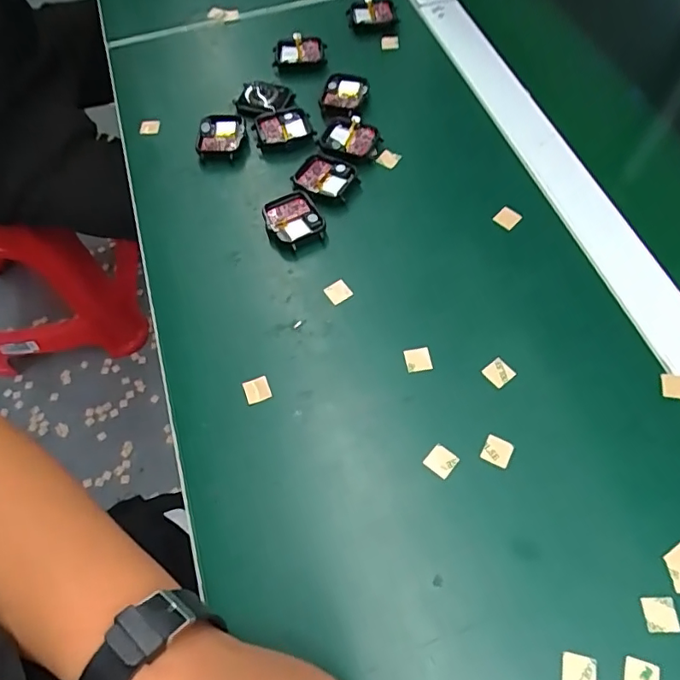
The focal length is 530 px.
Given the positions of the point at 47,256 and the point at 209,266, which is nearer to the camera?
the point at 209,266

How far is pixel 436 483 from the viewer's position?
300 millimetres

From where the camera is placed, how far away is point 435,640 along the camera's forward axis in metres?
0.263

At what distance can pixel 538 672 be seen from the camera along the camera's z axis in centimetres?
25.4

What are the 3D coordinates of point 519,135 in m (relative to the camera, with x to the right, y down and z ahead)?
(0.147, -0.168, 0.432)

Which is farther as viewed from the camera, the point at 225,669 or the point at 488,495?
the point at 488,495

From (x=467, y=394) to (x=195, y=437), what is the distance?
0.169m

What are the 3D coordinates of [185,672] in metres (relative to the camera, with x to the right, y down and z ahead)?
(-0.061, 0.132, 0.210)

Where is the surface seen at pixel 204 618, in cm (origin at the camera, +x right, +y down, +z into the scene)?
(-6.2, 12.7, 24.1)

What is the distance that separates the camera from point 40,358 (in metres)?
1.126

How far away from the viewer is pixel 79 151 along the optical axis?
0.795m

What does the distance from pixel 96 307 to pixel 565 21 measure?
3.083ft

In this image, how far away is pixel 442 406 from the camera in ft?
1.054

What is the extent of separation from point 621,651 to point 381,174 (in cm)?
34.0

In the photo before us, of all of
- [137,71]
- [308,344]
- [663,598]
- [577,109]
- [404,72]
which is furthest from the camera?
[577,109]

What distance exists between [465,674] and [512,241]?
0.271 metres

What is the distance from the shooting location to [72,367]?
114.1 centimetres

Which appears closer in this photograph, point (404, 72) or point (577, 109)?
point (404, 72)

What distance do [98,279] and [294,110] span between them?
0.792 metres

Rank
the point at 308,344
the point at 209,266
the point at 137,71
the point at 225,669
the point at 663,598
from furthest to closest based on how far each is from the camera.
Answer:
the point at 137,71, the point at 209,266, the point at 308,344, the point at 663,598, the point at 225,669

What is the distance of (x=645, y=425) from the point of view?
310mm

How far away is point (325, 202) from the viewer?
39.4cm

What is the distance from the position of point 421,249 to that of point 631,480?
0.650 ft
